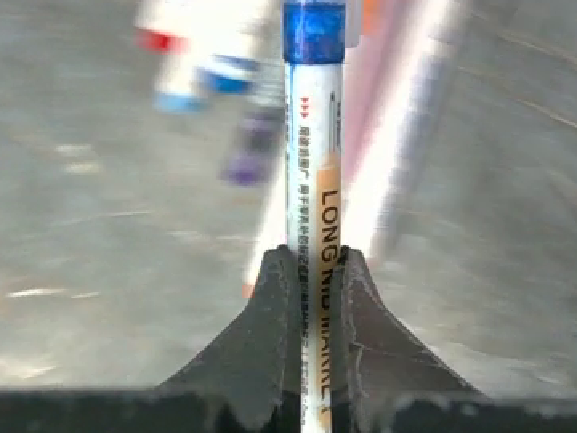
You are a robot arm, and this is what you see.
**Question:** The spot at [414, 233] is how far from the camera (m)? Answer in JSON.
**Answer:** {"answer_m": 0.218}

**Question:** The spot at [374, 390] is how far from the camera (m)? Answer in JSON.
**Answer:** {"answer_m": 0.077}

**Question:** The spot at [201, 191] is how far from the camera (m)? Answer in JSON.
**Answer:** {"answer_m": 0.240}

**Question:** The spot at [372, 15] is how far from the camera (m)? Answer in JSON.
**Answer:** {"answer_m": 0.201}

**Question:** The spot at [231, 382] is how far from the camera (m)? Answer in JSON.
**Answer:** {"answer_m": 0.081}

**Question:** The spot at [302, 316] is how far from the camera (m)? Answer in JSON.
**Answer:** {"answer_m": 0.104}

